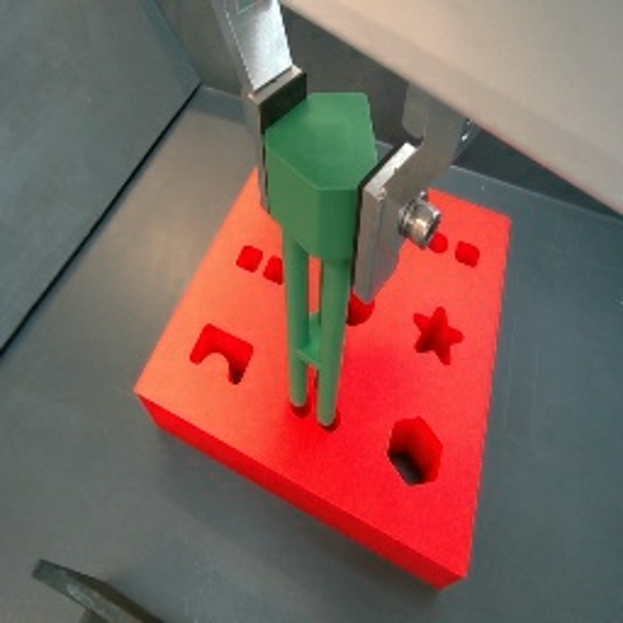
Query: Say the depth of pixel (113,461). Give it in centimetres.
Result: I'd say 28.6cm.
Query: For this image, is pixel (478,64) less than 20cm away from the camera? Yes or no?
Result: yes
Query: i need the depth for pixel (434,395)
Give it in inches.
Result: Estimated at 10.1in.
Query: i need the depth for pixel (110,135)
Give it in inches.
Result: I'd estimate 16.1in.
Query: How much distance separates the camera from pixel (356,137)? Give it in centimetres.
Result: Its depth is about 12.9cm.
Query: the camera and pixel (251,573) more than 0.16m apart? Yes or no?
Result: yes
